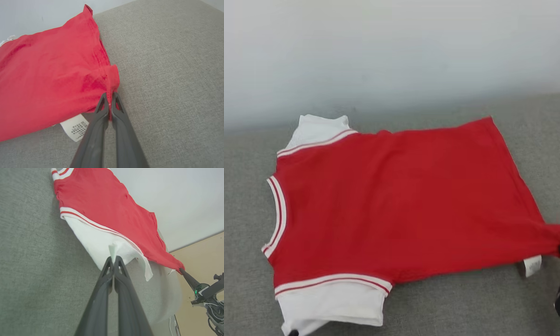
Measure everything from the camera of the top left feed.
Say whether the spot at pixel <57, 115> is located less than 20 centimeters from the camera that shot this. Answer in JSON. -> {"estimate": true}
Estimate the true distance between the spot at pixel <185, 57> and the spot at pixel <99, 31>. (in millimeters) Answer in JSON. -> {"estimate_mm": 188}
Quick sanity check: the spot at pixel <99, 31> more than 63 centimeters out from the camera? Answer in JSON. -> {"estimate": false}
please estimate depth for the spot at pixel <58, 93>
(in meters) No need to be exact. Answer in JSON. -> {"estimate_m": 0.16}
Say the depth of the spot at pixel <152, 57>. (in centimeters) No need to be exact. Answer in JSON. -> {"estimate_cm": 19}
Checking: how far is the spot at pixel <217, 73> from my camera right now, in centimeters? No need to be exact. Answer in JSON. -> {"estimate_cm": 15}
